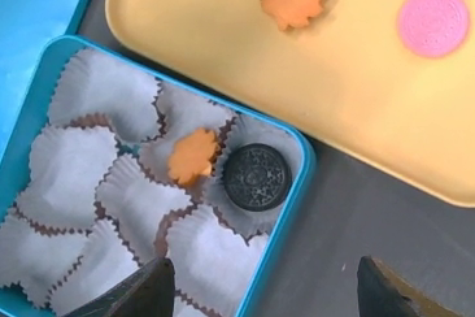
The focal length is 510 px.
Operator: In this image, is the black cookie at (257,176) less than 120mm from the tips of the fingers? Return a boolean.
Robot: false
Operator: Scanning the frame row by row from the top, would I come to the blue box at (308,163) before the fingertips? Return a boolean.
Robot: true
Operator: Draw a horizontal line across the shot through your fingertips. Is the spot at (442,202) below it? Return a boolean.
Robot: false
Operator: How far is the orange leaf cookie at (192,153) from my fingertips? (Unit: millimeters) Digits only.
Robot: 199
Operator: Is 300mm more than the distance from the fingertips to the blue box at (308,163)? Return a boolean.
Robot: true
